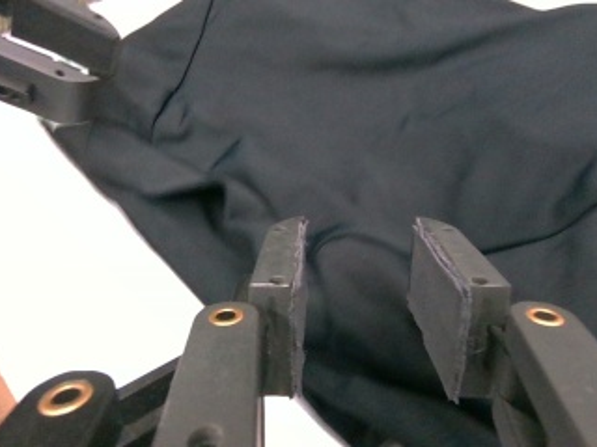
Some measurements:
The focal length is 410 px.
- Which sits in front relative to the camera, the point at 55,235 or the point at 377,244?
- Looks like the point at 377,244.
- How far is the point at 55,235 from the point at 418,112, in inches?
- Straight line: 6.9 in.
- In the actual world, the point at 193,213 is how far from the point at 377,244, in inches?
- Looks like 3.2 in.
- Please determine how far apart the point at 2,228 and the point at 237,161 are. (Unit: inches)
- Close to 4.2 in.
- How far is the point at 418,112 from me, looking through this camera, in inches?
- The point at 418,112 sits about 7.5 in away.
